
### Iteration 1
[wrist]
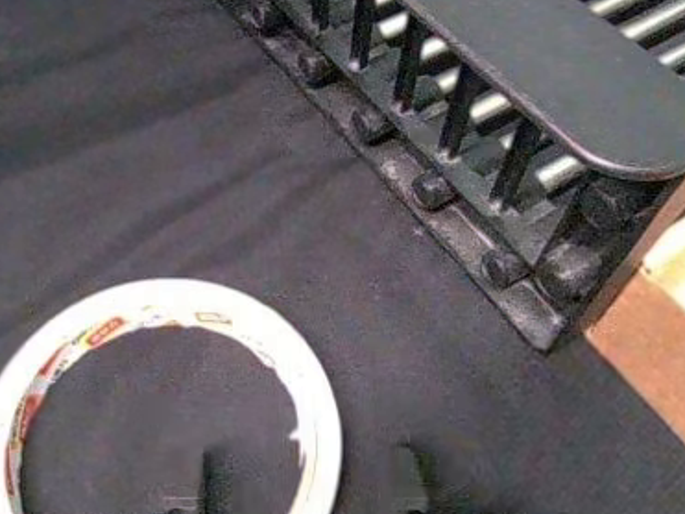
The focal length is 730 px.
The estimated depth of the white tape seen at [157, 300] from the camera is 8 inches.
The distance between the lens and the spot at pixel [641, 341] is 8 inches.
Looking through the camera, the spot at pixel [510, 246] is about 8 inches away.

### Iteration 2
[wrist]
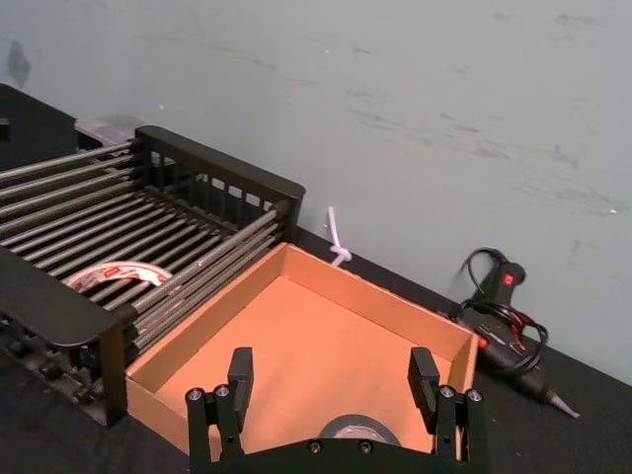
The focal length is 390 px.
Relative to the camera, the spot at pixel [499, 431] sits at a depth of 12 inches.
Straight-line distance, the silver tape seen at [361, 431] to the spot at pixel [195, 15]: 19 inches.
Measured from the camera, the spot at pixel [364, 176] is 18 inches away.

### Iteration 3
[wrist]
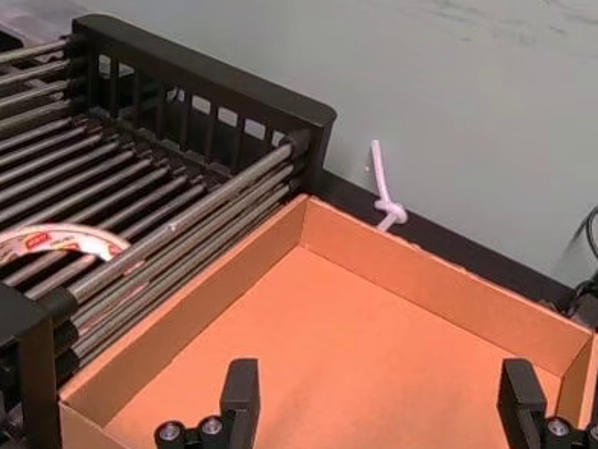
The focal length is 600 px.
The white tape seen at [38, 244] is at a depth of 14 inches.
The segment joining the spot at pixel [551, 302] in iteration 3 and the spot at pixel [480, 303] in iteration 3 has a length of 4 inches.
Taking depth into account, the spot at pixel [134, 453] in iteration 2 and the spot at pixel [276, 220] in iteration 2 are 9 inches apart.
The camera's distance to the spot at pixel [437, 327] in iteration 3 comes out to 15 inches.
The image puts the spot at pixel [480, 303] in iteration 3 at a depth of 14 inches.
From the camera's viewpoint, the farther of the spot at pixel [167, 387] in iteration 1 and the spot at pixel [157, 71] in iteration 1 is the spot at pixel [157, 71] in iteration 1.
